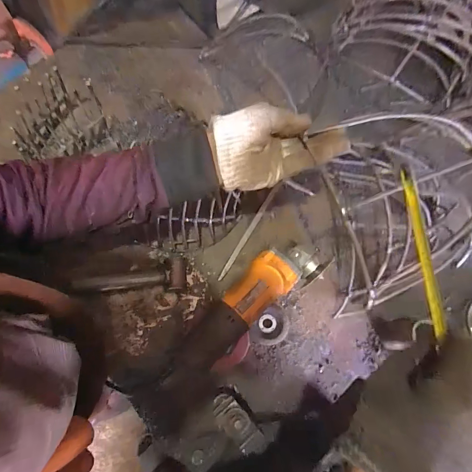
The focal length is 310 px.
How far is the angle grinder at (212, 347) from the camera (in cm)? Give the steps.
Opposite edges: (300, 249), (144, 422)
Physical size parallel to the image plane: about 35.9 cm
Size in the image = sqrt((300 - 144)^2 + (422 - 249)^2) = 233 px
Depth = focal length * physical size / size in the image = 310 * 35.9 / 233 = 47.8 cm
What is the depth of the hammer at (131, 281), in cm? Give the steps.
Opposite edges: (71, 282), (186, 278)
Physical size parallel to the image plane: about 18.5 cm
Size in the image = sqrt((186 - 71)^2 + (282 - 278)^2) = 115 px
Depth = focal length * physical size / size in the image = 310 * 18.5 / 115 = 49.9 cm
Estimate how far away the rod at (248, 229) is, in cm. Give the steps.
Opposite edges: (277, 186), (218, 281)
Physical size parallel to the image plane: about 19.5 cm
Size in the image = sqrt((277 - 218)^2 + (281 - 186)^2) = 112 px
Depth = focal length * physical size / size in the image = 310 * 19.5 / 112 = 54.0 cm
